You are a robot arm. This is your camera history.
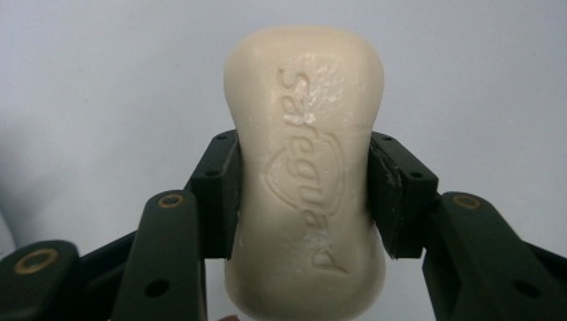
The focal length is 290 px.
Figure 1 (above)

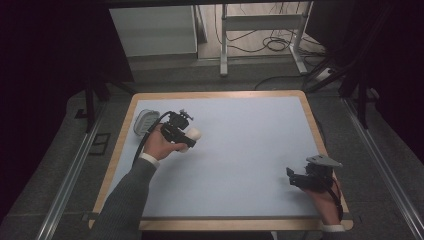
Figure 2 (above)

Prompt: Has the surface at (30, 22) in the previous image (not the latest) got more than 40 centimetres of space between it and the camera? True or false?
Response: false

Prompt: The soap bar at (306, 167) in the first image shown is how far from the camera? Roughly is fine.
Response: 9 centimetres

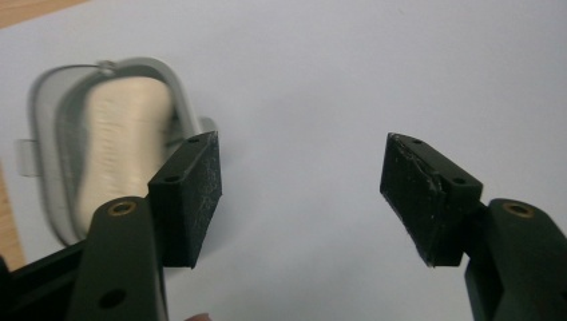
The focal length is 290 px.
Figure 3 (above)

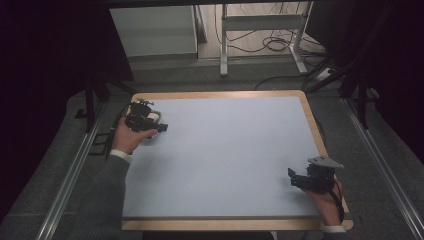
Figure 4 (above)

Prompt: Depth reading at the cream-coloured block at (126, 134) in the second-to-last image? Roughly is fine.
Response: 14 centimetres

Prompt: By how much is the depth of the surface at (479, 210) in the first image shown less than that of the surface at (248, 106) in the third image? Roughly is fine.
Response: 16 centimetres

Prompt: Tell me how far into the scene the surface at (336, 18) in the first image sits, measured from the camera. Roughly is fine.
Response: 20 centimetres

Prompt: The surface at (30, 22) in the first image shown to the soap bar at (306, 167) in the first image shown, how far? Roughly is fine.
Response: 23 centimetres

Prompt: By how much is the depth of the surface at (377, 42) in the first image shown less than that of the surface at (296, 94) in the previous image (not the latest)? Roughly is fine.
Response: 4 centimetres

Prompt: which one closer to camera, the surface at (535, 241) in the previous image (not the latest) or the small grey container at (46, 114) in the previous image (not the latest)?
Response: the surface at (535, 241) in the previous image (not the latest)

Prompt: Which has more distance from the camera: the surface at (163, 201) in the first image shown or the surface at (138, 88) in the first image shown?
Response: the surface at (138, 88) in the first image shown

